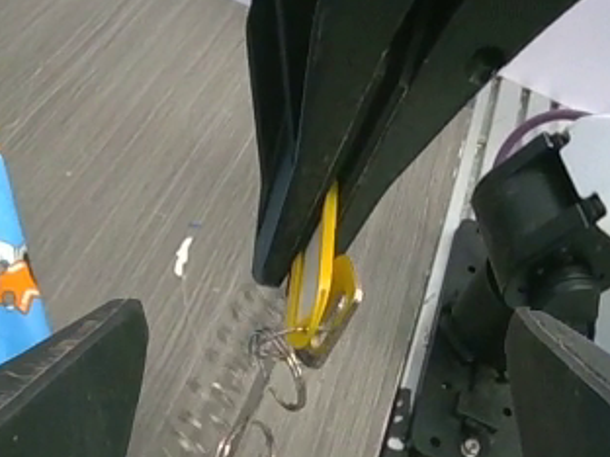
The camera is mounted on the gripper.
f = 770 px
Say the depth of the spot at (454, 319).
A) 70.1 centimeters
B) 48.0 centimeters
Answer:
B
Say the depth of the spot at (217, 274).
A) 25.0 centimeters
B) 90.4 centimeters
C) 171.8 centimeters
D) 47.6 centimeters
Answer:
D
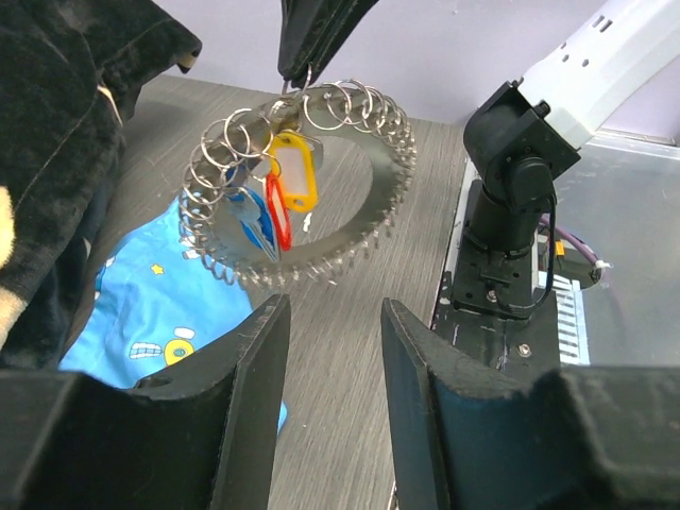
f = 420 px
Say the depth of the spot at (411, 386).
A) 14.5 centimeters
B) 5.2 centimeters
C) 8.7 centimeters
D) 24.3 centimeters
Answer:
C
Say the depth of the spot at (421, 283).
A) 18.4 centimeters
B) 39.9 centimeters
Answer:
B
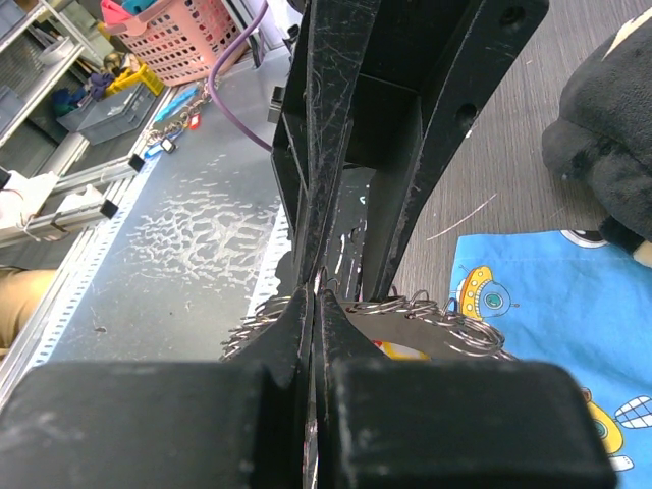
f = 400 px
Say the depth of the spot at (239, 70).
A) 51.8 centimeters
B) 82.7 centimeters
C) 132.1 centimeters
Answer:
B
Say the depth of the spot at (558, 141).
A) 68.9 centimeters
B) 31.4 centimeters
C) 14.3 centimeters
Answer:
B
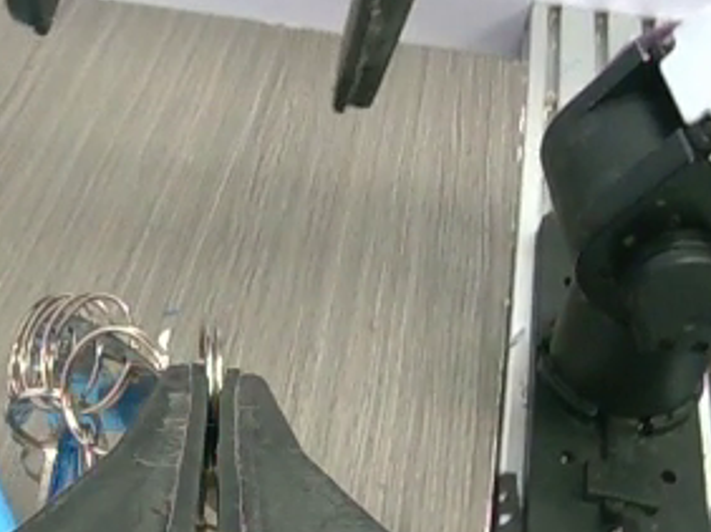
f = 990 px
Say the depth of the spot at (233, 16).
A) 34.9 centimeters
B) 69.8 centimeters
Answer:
B
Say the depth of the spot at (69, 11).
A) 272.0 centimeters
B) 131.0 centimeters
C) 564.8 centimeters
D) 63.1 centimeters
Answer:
D
